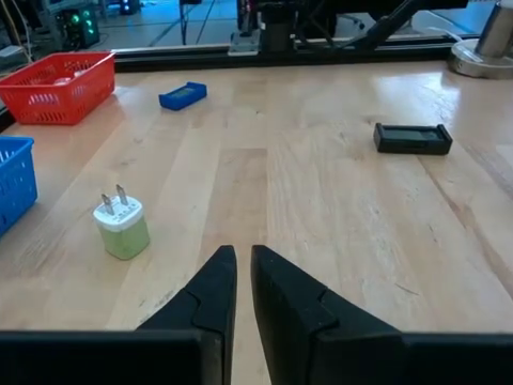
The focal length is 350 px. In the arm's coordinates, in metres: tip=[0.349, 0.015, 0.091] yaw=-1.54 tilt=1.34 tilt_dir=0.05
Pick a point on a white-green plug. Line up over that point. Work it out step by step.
White-green plug: pixel (121, 225)
Spot straight below the gripper: below the picture
Offset right in the picture ≈ -0.073 m
Offset up in the picture ≈ 0.101 m
Picture right, in the arm's axes = (cos(yaw), sin(yaw)) = (cos(-1.54), sin(-1.54)) = (0.031, -1.000)
Picture up, in the arm's axes = (-sin(yaw), cos(yaw)) = (1.000, 0.031)
Move = offset right * picture right + offset up * picture up = -0.073 * (0.031, -1.000) + 0.101 * (1.000, 0.031) = (0.099, 0.076) m
New position = tip + move = (0.349, 0.015) + (0.099, 0.076) = (0.448, 0.091) m
Distance to move = sqrt(0.099^2 + 0.076^2) = 0.125 m
Lined up before the move (within 0.02 m)? 0.125 >= 0.02, so no
